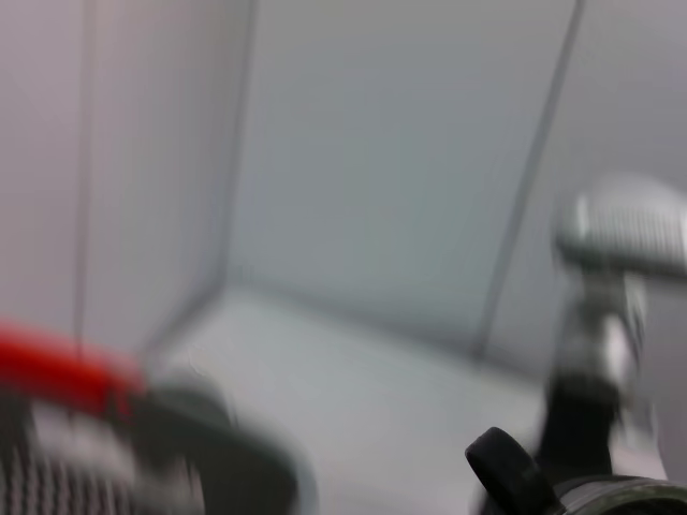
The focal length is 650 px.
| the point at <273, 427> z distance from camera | 63.9 cm |
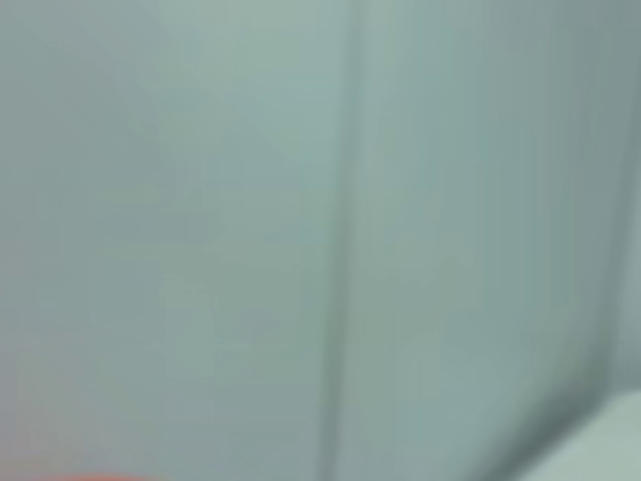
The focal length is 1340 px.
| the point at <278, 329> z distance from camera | 57.7 cm |
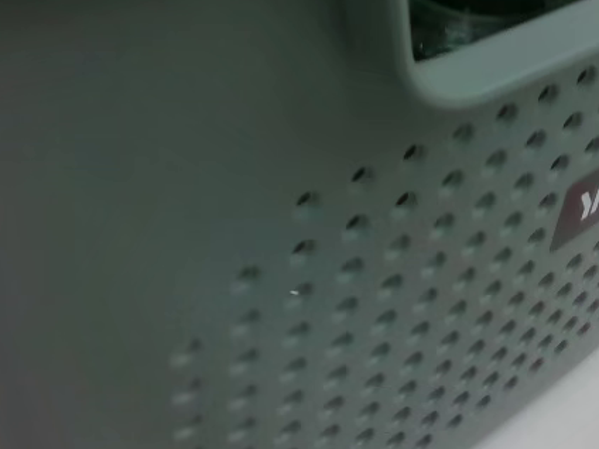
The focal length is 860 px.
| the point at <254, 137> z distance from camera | 11.1 cm |
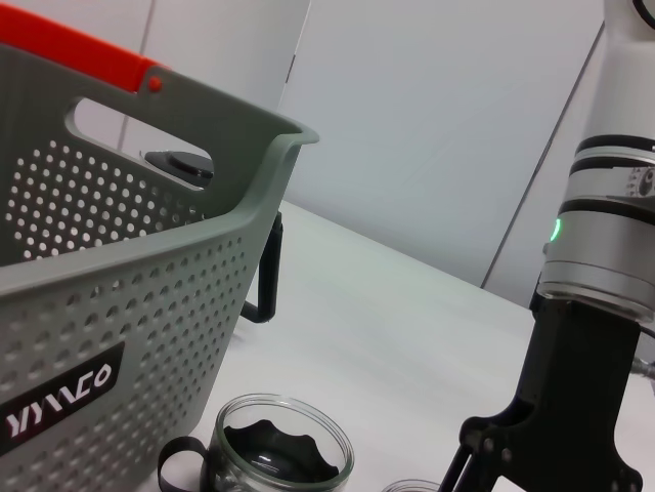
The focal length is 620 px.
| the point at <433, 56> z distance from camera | 88.6 cm |
